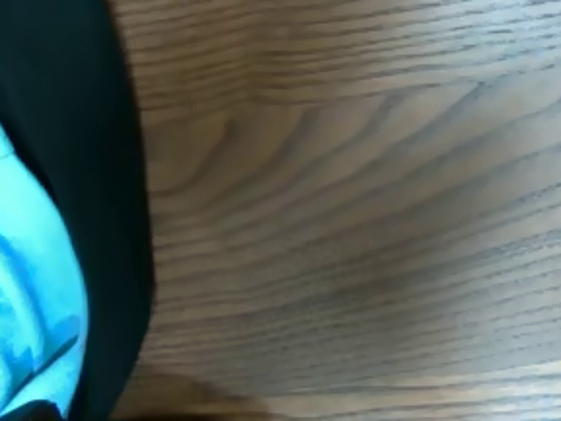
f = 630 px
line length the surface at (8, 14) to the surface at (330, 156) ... 0.121 m
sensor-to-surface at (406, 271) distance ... 0.250 m
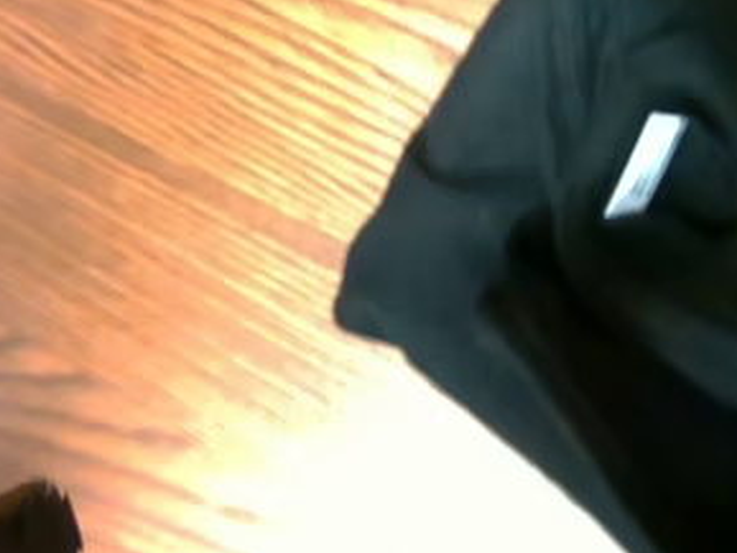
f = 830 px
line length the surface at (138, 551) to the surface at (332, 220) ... 0.157 m
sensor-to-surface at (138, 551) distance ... 0.327 m
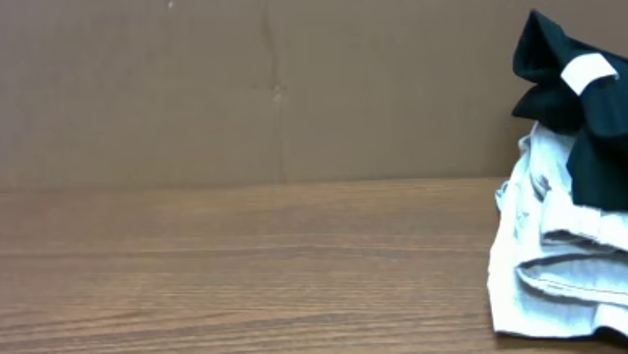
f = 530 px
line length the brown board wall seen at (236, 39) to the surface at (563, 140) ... 0.351 m
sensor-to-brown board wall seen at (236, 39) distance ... 0.581 m
